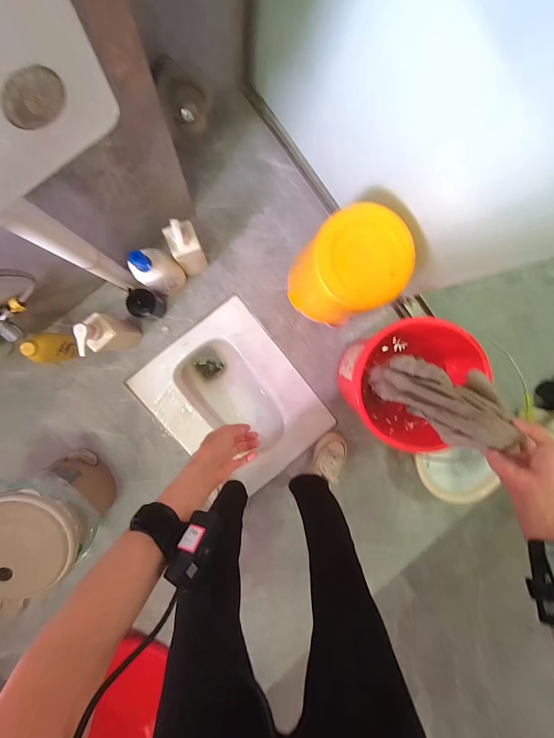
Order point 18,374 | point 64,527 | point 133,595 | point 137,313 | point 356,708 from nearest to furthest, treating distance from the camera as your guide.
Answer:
point 133,595, point 356,708, point 64,527, point 137,313, point 18,374

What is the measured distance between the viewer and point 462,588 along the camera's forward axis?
3.080 feet

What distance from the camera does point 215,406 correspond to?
112.6 cm

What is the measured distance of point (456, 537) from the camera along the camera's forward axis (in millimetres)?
1083

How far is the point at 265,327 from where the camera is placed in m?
0.977

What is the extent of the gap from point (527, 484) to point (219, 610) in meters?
0.484

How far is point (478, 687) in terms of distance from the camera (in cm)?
75.9

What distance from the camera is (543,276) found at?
3.986 ft

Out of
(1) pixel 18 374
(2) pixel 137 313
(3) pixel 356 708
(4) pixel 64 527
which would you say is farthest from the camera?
(1) pixel 18 374

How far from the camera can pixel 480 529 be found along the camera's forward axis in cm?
104.8

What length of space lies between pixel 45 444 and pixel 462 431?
1061 millimetres

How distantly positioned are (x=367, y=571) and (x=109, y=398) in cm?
101.7

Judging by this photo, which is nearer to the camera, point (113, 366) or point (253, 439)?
point (253, 439)

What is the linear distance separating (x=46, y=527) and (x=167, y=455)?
0.338 m

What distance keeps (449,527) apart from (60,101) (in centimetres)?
140.4

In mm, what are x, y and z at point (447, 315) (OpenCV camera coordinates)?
(617, -193, 1143)

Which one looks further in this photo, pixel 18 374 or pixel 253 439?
pixel 18 374

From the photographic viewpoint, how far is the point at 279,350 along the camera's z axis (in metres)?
0.992

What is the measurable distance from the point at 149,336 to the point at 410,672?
1.186 metres

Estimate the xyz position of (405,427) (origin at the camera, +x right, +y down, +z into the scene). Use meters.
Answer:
(0.346, 0.157, 0.852)

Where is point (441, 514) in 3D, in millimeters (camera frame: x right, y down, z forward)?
(568, 502, 1093)

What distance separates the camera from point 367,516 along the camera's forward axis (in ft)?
3.577

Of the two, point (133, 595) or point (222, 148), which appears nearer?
point (133, 595)
